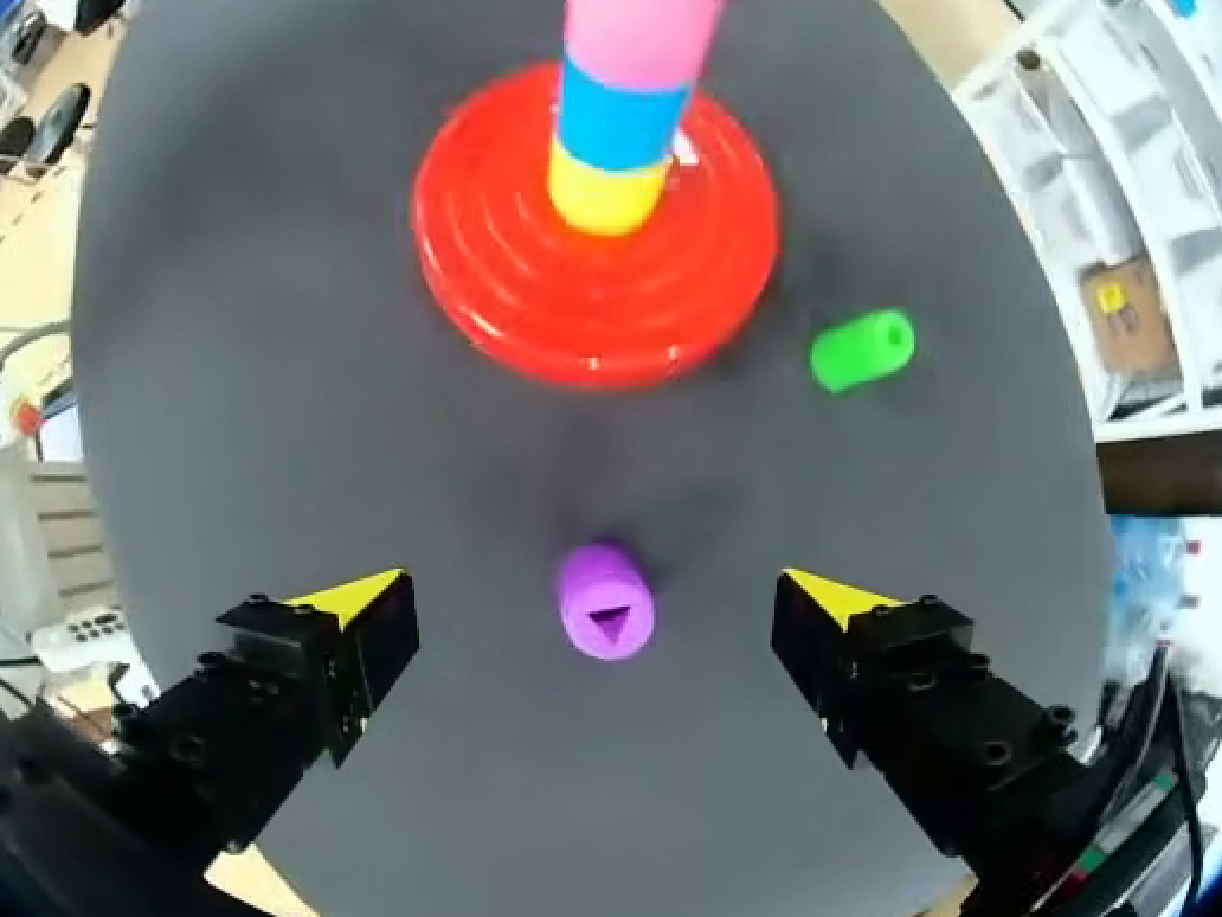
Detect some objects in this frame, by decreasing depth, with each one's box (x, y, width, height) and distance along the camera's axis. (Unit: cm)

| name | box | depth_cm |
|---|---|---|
| red round plate | [412, 64, 367, 325] | 19.7 |
| green cylinder | [810, 308, 107, 85] | 18.6 |
| yellow cylinder | [547, 140, 123, 97] | 18.0 |
| purple cylinder | [557, 543, 99, 118] | 16.7 |

